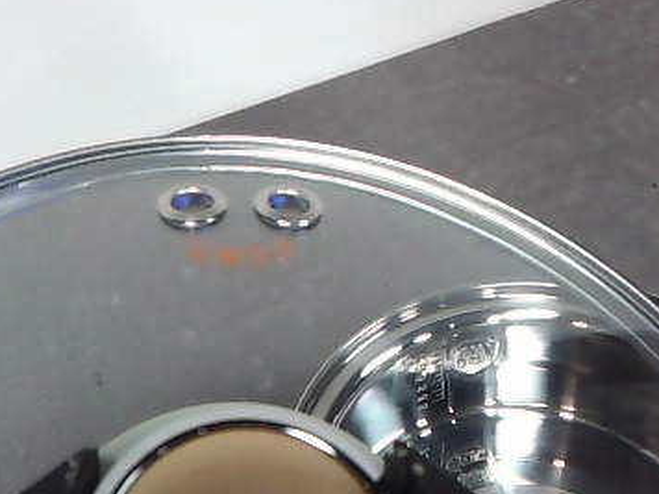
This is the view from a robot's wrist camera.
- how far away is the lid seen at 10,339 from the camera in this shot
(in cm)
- Around 16 cm
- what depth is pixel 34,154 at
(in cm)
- Around 80 cm
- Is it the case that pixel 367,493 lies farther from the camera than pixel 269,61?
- No
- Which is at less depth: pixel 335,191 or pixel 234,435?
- Pixel 234,435
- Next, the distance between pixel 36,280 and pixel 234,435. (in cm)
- Around 8 cm
